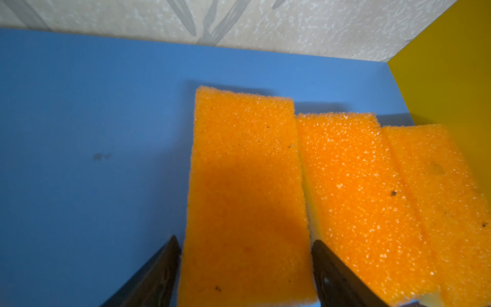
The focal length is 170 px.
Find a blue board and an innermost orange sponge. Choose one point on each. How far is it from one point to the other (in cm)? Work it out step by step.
Blue board: pixel (98, 97), depth ≈ 11.8 cm
Innermost orange sponge: pixel (251, 136), depth ≈ 11.0 cm
Difference across the image ≈ 10.8 cm
Depth difference = 11.8 - 11.0 = 0.8 cm
Distance = √(difference across the image² + depth difference²) = √(10.8² + 0.8²) = 10.8 cm
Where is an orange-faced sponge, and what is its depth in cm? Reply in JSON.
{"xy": [362, 219], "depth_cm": 10.7}
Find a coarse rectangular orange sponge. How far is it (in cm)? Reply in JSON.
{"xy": [438, 198], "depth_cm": 12.3}
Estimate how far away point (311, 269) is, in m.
0.090
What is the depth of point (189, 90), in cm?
13.4
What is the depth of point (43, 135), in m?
0.105
